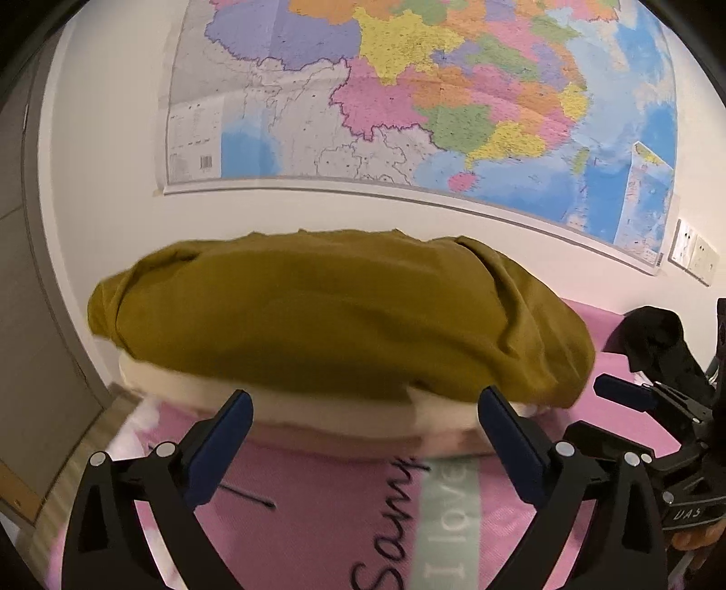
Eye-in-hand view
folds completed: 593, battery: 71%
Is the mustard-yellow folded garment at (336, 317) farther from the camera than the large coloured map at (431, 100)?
No
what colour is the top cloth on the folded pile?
olive brown
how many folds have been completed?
593 folds have been completed.
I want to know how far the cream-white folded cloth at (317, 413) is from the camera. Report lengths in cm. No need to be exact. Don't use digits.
Sixteen centimetres
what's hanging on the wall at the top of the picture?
a colourful map
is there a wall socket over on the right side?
yes, there's a white socket on the wall at the right.
